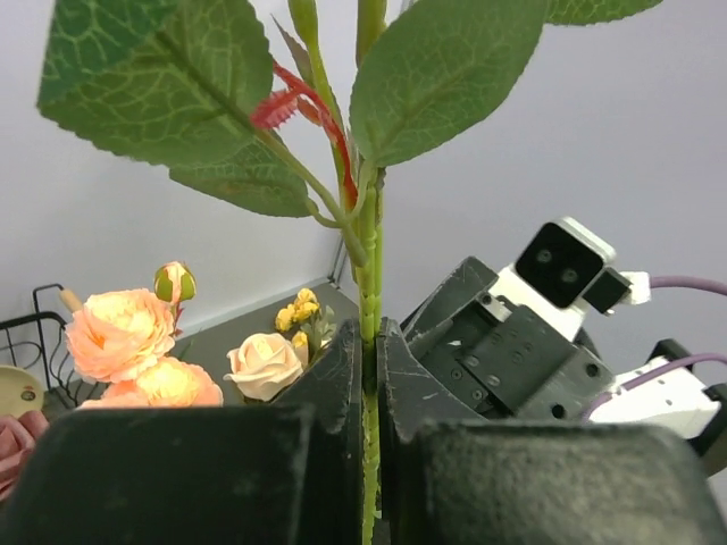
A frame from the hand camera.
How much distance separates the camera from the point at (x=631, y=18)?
I'd say 664 mm.

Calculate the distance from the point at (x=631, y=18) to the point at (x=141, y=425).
Estimated: 852 mm.

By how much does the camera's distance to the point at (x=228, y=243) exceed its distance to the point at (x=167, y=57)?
Roughly 820 mm farther from the camera.

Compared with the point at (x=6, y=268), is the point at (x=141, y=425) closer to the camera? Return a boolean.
true

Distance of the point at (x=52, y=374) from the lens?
It's about 702 mm away.

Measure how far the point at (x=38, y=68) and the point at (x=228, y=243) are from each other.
It's about 433 mm.

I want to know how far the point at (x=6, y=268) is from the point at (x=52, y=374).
199 mm or so.

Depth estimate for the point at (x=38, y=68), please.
Roughly 504 mm from the viewpoint.

